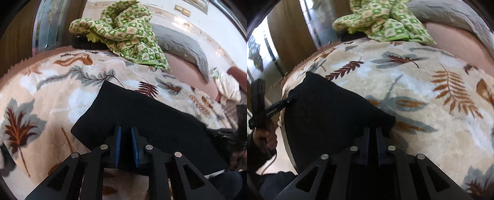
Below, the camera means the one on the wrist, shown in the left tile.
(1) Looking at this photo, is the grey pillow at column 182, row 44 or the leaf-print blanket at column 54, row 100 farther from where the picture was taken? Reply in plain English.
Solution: The grey pillow, I'd say.
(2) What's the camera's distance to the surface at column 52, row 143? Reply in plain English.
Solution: Somewhere near 0.093 m.
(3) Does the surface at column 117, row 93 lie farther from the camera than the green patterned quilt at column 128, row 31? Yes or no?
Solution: No
